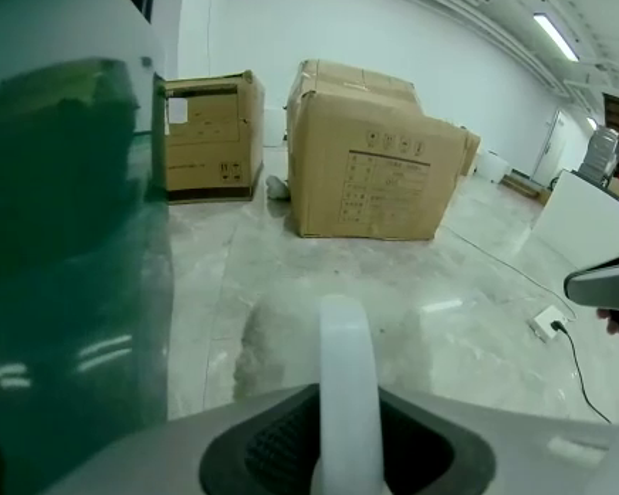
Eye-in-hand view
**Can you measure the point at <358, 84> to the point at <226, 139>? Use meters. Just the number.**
0.597

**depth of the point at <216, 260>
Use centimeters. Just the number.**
62.9

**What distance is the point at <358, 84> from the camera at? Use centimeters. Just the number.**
84.0

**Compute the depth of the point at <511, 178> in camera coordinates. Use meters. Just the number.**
3.400

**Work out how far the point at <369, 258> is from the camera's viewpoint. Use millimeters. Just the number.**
678

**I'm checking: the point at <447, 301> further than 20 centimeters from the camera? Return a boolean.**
true

